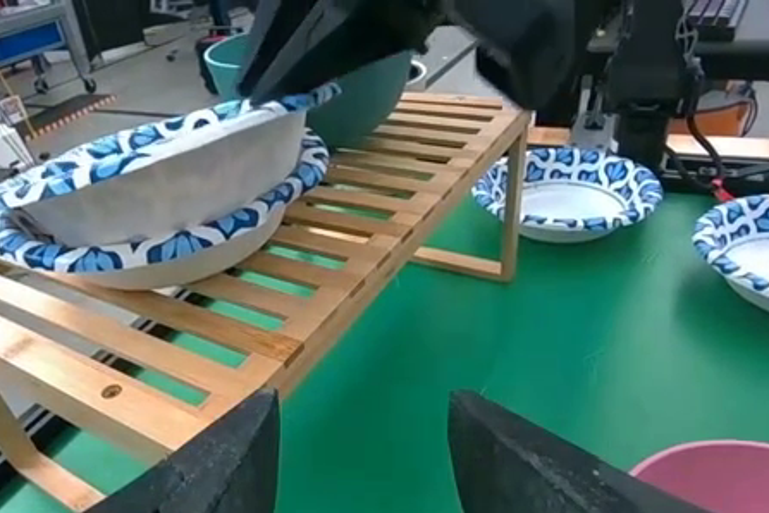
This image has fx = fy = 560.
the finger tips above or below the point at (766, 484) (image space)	Above
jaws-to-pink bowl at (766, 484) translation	Right by 218 mm, down by 120 mm, forward by 137 mm
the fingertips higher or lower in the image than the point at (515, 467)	Higher
